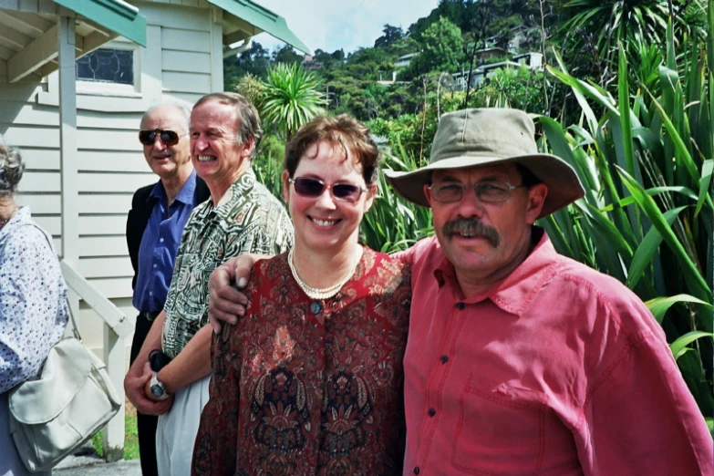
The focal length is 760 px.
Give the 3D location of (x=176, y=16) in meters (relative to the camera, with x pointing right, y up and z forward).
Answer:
(-2.04, 2.49, 8.62)

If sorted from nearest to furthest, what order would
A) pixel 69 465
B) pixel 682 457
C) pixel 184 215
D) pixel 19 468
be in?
1. pixel 682 457
2. pixel 19 468
3. pixel 184 215
4. pixel 69 465

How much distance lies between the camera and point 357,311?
7.38 feet

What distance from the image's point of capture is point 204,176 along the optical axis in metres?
3.08

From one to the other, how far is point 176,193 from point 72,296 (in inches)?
77.2

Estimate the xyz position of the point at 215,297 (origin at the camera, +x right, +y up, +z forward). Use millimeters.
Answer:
(-431, -182, 2330)

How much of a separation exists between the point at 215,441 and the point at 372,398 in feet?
1.69

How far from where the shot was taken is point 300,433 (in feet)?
7.07

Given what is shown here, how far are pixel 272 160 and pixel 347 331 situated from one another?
13477 mm

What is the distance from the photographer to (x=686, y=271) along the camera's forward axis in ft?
8.01

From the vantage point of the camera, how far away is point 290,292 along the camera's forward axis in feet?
7.52

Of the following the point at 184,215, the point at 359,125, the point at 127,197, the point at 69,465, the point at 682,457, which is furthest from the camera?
the point at 127,197

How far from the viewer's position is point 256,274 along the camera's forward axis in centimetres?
237

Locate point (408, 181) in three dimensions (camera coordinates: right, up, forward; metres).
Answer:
(0.16, 0.17, 2.35)

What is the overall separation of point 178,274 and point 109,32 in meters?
3.94

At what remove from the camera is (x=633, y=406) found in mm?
1805

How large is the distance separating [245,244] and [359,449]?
3.01 ft

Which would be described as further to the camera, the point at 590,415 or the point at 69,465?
the point at 69,465

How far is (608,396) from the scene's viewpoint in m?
1.81

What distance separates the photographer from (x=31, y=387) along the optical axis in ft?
9.35

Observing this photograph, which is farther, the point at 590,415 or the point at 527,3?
the point at 527,3

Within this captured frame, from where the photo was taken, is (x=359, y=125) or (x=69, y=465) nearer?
(x=359, y=125)

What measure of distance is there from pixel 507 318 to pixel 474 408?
0.24 m
